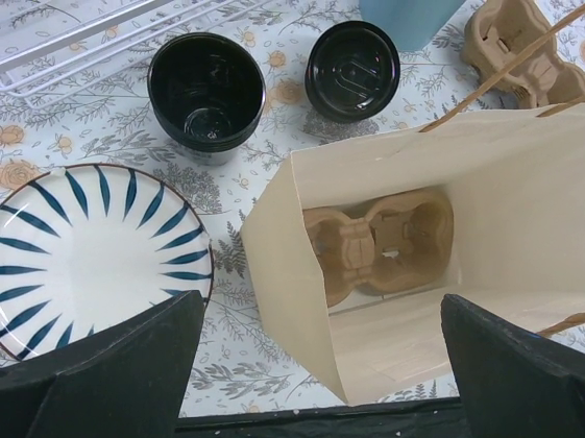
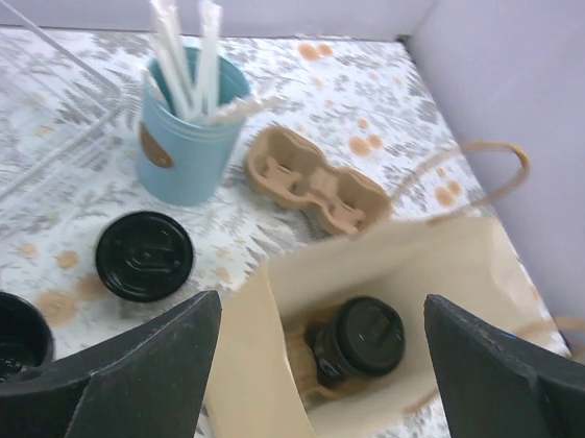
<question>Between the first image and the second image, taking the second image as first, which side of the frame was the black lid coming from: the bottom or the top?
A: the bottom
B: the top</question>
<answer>A</answer>
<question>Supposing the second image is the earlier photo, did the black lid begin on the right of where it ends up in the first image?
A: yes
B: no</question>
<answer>B</answer>
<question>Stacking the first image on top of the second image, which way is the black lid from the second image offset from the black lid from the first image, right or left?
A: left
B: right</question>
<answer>A</answer>
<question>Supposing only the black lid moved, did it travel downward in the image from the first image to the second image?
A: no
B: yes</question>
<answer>B</answer>
